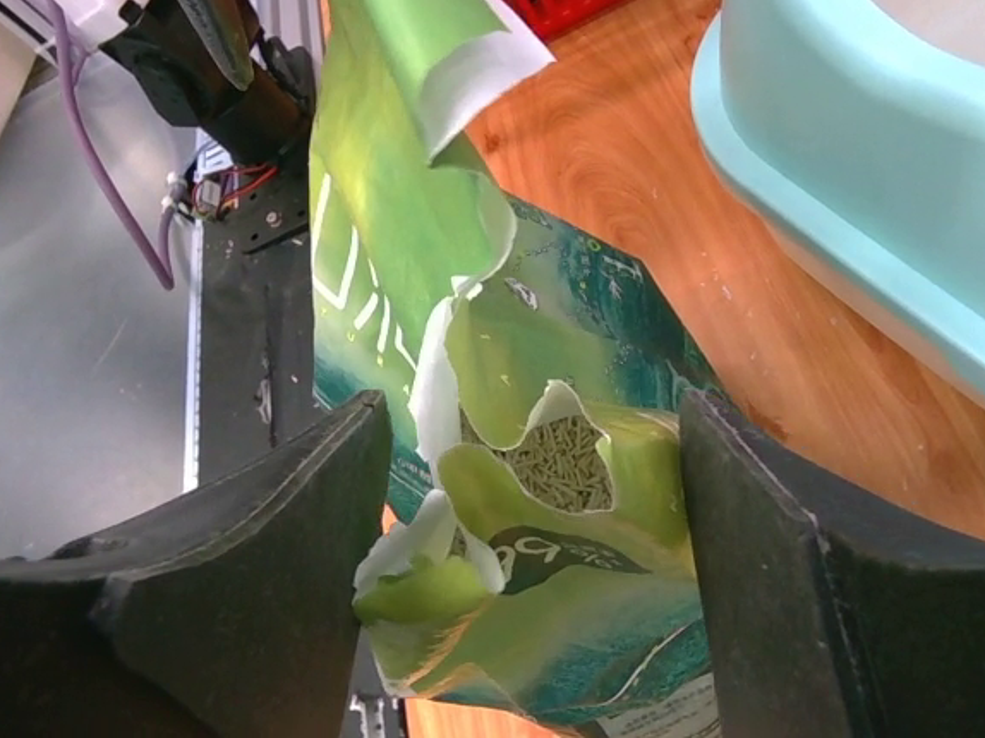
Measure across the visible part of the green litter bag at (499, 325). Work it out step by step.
True size ≈ 13.4 cm
Endpoints: (315, 327), (680, 325)
Apparent size = √((680 − 315)² + (327 − 325)²) = 365 px
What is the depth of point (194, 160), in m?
0.612
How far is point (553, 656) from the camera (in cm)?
17.3
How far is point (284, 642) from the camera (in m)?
0.093
